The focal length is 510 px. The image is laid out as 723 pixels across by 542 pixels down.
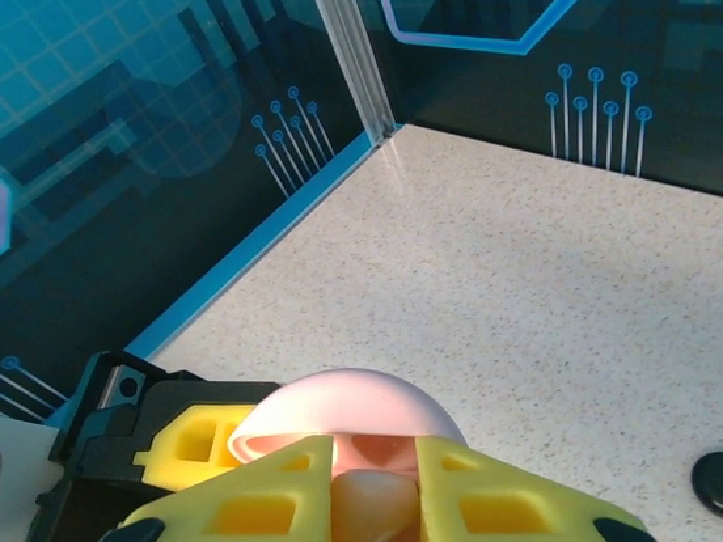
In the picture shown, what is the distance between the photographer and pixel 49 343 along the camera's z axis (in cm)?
65.3

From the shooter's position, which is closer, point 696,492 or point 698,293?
point 696,492

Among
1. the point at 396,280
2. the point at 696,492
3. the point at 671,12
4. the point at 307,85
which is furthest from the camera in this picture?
the point at 307,85

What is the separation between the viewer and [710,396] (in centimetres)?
42.7

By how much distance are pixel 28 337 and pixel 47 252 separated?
4.42 inches

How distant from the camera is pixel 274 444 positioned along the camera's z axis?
4.12 inches

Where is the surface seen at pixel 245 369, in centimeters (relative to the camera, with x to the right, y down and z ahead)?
(-13.8, 11.8, 61.3)

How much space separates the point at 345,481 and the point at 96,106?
0.636 metres

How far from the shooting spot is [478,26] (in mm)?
631

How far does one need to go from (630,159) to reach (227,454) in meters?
0.626

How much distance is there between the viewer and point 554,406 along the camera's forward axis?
465 millimetres

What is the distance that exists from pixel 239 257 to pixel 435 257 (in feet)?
1.015

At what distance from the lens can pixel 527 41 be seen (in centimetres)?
59.7

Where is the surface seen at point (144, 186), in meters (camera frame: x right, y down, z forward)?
(-0.281, -0.110, 0.667)

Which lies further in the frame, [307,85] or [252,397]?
[307,85]

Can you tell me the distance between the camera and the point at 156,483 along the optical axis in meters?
0.119

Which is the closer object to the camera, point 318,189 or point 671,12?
point 671,12

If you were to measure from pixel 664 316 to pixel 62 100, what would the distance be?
672 millimetres

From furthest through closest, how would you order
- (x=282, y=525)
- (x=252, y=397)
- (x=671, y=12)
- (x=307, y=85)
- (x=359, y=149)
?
(x=359, y=149)
(x=307, y=85)
(x=671, y=12)
(x=252, y=397)
(x=282, y=525)

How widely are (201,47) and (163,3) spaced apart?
2.57 inches

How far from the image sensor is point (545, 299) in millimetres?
543

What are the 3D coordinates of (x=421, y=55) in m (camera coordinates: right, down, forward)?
(0.085, -0.308, 0.731)

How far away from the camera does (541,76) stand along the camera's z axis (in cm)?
61.6
